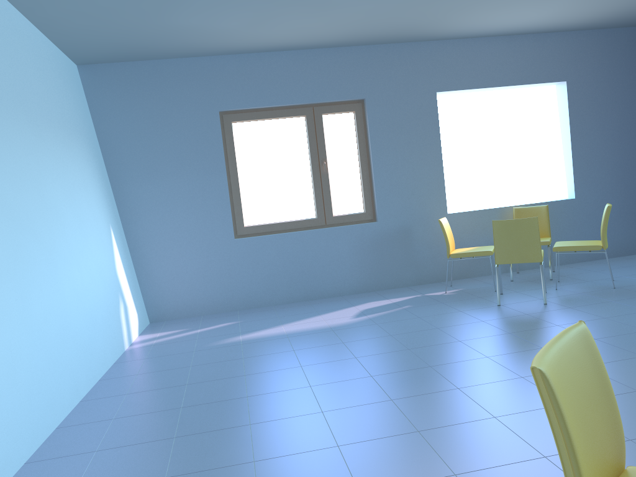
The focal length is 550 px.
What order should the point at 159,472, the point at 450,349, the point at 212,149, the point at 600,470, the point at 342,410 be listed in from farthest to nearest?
the point at 212,149
the point at 450,349
the point at 342,410
the point at 159,472
the point at 600,470

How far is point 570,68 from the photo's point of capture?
5927mm

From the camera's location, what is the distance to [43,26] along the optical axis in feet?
13.2

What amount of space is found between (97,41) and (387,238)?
323cm

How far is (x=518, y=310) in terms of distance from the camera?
427 cm

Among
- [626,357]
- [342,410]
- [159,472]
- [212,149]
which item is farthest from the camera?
[212,149]

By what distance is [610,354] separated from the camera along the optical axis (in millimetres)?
3041

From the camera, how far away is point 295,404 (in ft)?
9.27

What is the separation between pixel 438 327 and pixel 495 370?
104cm

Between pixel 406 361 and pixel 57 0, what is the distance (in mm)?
3218

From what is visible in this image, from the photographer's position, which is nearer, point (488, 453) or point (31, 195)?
point (488, 453)

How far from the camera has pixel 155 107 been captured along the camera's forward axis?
526 centimetres

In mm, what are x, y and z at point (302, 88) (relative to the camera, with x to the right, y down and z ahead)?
(-157, -1491, 5474)

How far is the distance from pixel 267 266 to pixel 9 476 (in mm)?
3366

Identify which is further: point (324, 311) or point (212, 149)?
point (212, 149)

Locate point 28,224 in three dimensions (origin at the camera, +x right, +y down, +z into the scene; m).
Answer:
(-1.50, -0.07, 2.85)

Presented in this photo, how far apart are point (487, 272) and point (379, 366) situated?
3.02m

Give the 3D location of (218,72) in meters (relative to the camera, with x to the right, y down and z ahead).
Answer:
(-0.97, -1.60, 5.33)

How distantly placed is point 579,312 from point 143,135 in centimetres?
407

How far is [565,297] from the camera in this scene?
452 centimetres

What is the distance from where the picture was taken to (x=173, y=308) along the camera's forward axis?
5.39 meters

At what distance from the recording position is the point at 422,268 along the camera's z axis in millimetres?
5786

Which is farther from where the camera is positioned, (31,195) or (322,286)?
(322,286)
